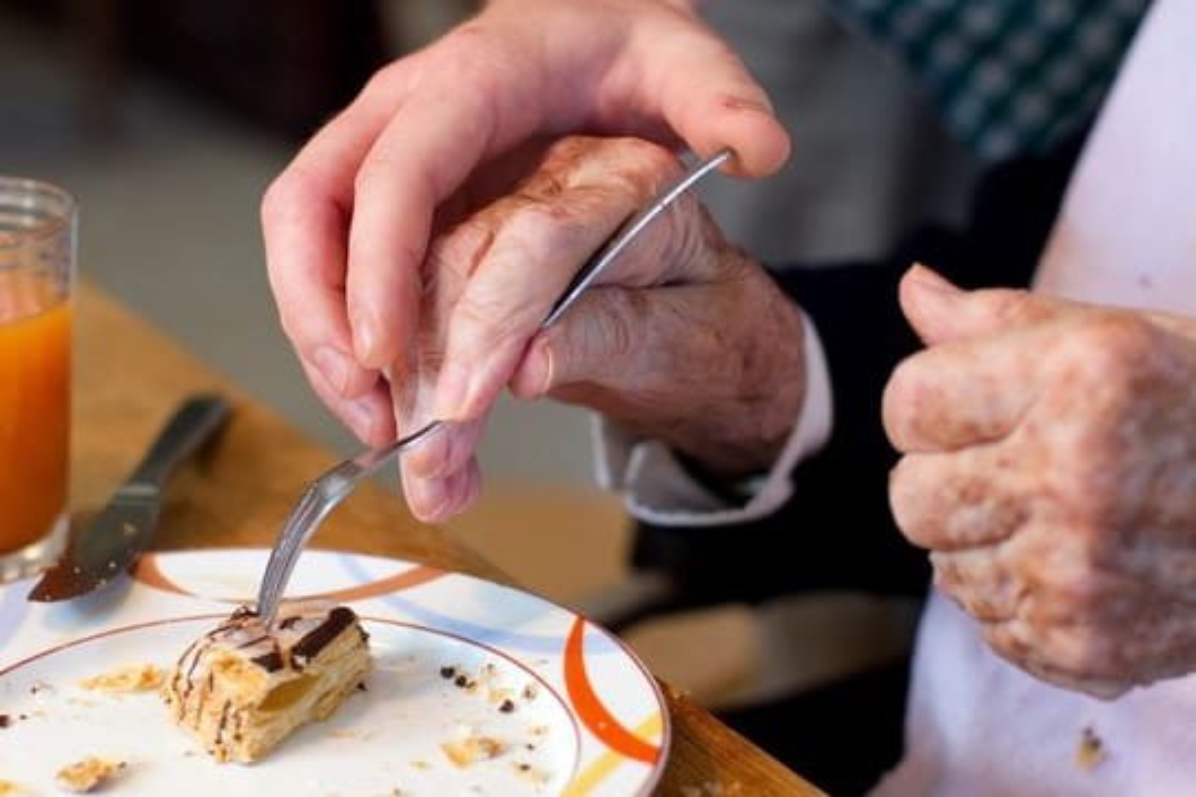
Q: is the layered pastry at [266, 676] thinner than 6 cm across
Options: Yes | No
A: Yes
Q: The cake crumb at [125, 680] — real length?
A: 2 cm
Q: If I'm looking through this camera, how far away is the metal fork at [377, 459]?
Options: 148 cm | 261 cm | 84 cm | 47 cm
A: 84 cm
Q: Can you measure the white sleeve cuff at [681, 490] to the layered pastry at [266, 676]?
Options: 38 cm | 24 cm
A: 24 cm
